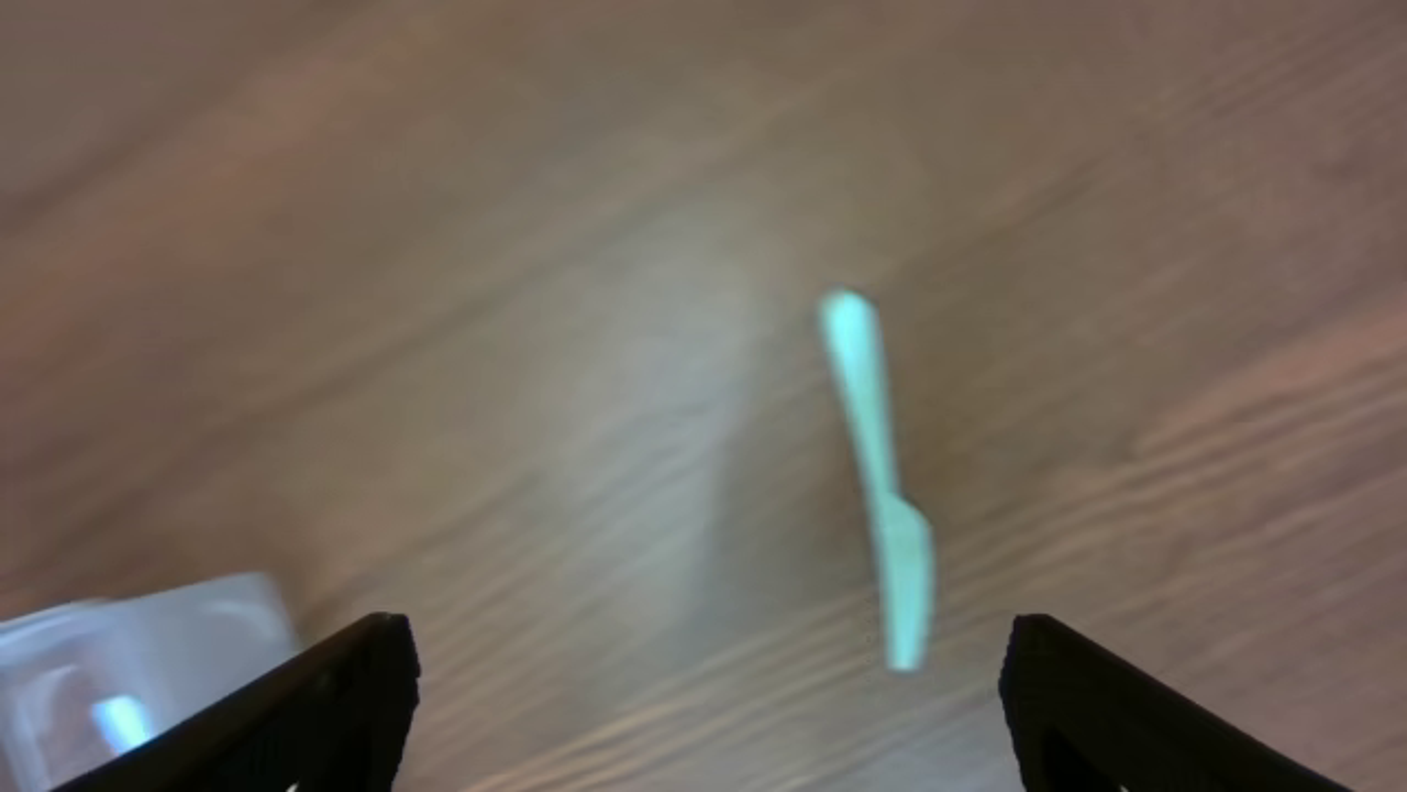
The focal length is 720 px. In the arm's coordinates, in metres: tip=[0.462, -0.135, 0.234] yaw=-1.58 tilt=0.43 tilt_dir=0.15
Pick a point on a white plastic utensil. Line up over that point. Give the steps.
White plastic utensil: pixel (902, 529)
Going straight down, the gripper lands at: (737, 467)
Offset right in the picture ≈ 0.075 m
Offset up in the picture ≈ -0.027 m
Picture right, in the arm's axes = (cos(yaw), sin(yaw)) = (cos(-1.58), sin(-1.58)) = (-0.009, -1.000)
Picture up, in the arm's axes = (-sin(yaw), cos(yaw)) = (1.000, -0.009)
Move = offset right × picture right + offset up × picture up = 0.075 × (-0.009, -1.000) + (-0.027) × (1.000, -0.009) = (-0.028, -0.075) m
New position = tip + move = (0.462, -0.135) + (-0.028, -0.075) = (0.434, -0.210) m
Length of the move = √((-0.028)² + (-0.075)²) = 0.080 m
Lined up before moving (within 0.02 m)? 0.080 ≥ 0.02, so no
